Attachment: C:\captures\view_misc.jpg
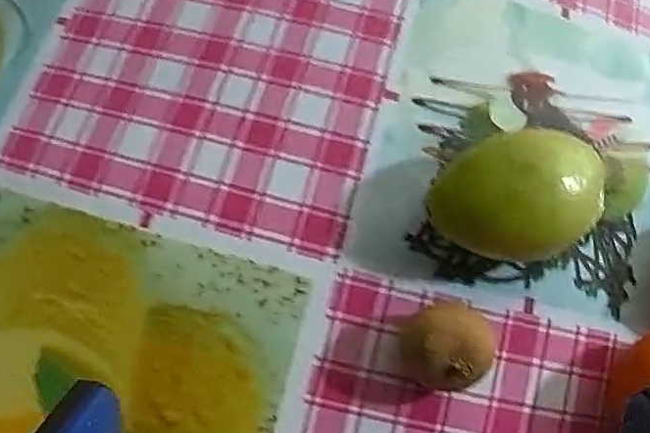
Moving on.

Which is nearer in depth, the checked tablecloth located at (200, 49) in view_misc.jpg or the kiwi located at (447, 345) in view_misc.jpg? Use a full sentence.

Between the checked tablecloth located at (200, 49) in view_misc.jpg and the kiwi located at (447, 345) in view_misc.jpg, the one that comes first in depth is the kiwi.

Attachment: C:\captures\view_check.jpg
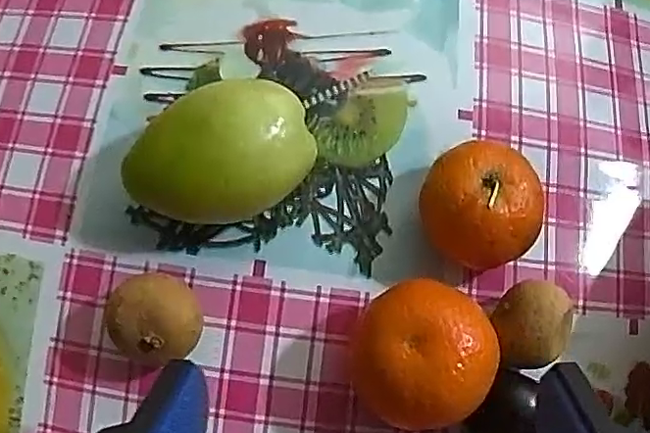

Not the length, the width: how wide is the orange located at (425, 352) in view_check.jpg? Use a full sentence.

Width-wise, the orange located at (425, 352) in view_check.jpg comes in at 1.5 inches.

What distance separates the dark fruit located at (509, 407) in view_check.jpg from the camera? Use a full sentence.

Relative to the camera, the dark fruit located at (509, 407) in view_check.jpg sits at a depth of 6.1 inches.

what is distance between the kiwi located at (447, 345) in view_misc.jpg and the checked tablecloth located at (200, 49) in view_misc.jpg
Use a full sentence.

The vector from the kiwi located at (447, 345) in view_misc.jpg to the checked tablecloth located at (200, 49) in view_misc.jpg has a length of 5.2 inches.

